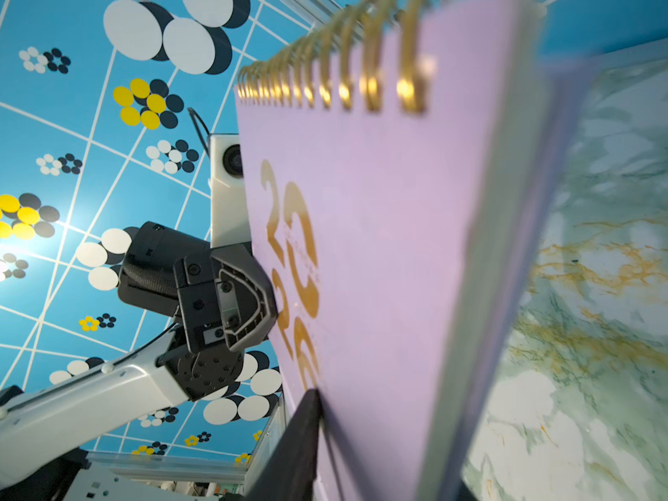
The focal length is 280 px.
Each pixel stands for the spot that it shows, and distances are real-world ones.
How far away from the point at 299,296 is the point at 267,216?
4.4 cm

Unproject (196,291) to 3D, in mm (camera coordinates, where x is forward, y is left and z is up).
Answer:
(211, 99, -28)

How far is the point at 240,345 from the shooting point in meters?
0.19

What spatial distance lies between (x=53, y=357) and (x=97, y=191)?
1.168ft

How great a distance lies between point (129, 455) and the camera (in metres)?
0.73

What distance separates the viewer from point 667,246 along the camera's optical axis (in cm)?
18.4

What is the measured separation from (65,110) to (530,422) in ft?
2.49

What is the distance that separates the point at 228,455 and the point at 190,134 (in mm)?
771

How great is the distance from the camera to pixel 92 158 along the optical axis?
1.733ft

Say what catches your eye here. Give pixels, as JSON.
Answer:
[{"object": "calendar", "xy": [390, 259]}]

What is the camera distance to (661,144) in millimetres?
205

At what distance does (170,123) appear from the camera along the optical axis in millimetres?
534

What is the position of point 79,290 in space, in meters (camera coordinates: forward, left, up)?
(0.596, 0.507, -0.074)

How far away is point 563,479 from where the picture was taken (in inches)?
7.69

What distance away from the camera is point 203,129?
54.6cm

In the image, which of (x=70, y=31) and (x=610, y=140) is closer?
(x=610, y=140)

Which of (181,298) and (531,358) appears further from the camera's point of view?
(531,358)

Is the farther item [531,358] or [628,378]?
[531,358]
